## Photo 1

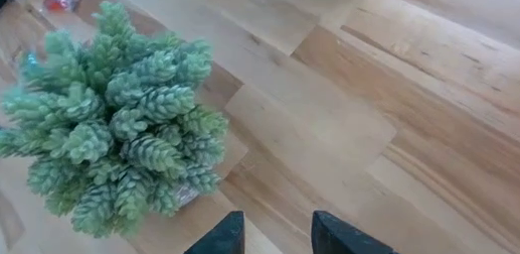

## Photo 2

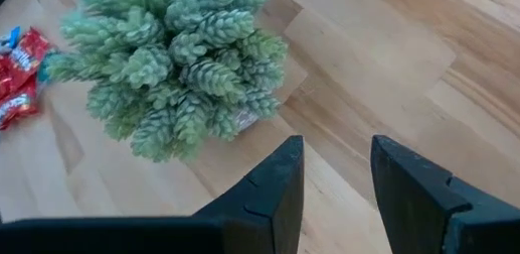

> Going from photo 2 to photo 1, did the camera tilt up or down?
up
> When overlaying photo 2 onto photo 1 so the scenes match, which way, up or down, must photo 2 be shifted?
down
